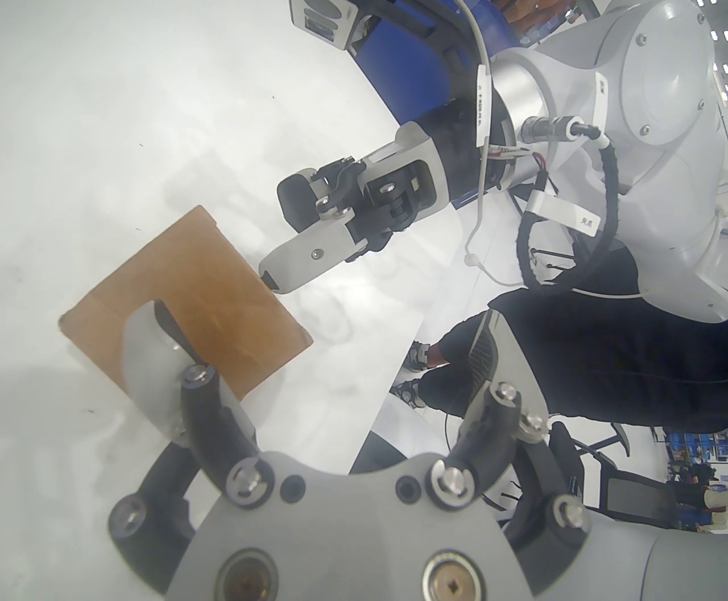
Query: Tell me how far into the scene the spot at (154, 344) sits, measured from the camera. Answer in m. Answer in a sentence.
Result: The z-distance from the camera to the spot at (154, 344) is 0.078 m.
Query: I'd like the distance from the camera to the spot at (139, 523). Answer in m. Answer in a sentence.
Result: The distance between the lens and the spot at (139, 523) is 0.058 m.
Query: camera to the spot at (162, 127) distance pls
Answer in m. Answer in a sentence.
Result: Relative to the camera, the spot at (162, 127) sits at a depth of 0.231 m.
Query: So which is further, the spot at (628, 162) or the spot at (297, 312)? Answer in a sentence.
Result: In this photo, of the spot at (628, 162) and the spot at (297, 312), the more distant one is the spot at (297, 312).
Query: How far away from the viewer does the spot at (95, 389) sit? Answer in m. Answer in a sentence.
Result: Looking through the camera, the spot at (95, 389) is about 0.165 m away.
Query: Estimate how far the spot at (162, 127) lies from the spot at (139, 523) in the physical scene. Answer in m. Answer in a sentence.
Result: The real-world distance between the spot at (139, 523) and the spot at (162, 127) is approximately 0.295 m.
